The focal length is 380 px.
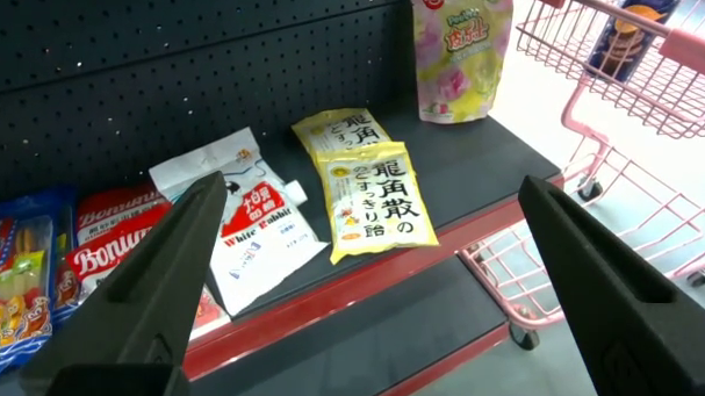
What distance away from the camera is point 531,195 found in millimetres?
122

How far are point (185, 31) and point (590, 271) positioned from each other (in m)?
0.520

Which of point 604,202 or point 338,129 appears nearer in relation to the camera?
point 338,129

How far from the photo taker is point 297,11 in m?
0.526

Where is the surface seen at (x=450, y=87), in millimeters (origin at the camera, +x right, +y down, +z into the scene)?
(158, -178, 620)

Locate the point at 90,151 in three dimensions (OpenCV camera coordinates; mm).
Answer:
(-358, -63, 511)

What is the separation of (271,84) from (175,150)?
0.176 meters

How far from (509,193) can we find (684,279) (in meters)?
0.910

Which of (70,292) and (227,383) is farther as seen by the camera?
(227,383)

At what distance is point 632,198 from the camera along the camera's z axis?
1.332 metres

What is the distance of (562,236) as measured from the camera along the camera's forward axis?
0.104 m

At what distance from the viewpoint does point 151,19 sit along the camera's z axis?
0.450 metres

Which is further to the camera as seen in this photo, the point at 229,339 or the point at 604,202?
the point at 604,202

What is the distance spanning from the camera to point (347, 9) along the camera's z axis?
1.832 ft

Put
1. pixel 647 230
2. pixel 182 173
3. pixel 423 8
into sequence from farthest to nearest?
pixel 647 230, pixel 423 8, pixel 182 173

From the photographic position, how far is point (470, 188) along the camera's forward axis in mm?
550

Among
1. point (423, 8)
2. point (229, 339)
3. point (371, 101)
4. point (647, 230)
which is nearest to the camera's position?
point (229, 339)

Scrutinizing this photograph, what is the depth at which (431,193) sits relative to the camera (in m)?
0.542

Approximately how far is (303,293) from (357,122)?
30.6 cm

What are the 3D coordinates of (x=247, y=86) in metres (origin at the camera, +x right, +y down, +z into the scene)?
(-0.155, -0.165, 0.565)

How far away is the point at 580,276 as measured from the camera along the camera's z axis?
0.096 m

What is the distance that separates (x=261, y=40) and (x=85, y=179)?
31.8 centimetres

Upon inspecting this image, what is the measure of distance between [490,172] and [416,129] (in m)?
0.144
